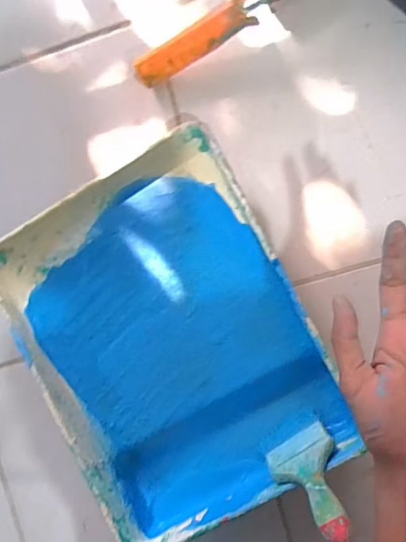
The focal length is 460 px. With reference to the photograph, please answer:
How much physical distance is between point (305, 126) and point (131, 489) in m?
0.436

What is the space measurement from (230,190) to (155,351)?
187 millimetres

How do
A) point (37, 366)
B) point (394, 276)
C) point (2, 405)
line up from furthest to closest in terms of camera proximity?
point (2, 405)
point (37, 366)
point (394, 276)

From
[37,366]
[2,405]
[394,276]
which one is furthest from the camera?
[2,405]

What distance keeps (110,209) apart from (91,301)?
0.321ft

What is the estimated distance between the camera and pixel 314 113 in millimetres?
516

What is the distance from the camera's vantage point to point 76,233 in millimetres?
518

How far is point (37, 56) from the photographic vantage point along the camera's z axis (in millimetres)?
595

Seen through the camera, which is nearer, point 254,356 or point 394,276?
point 394,276

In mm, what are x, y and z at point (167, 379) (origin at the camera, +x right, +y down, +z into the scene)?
(-38, 121, 502)

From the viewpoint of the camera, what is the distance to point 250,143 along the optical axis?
525mm

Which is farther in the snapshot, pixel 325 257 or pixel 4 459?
pixel 4 459

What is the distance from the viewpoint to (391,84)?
496 mm

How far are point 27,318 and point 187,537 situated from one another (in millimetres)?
283

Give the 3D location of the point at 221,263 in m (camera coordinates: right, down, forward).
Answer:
(0.021, -0.004, 0.489)

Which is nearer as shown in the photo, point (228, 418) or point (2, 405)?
point (228, 418)

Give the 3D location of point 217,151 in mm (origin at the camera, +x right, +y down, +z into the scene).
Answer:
(17, -110, 471)

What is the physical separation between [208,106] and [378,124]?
0.597 feet

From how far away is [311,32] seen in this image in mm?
525

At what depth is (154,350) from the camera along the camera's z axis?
50.5cm

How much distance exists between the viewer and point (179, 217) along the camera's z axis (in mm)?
500

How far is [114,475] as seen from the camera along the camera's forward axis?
1.574ft
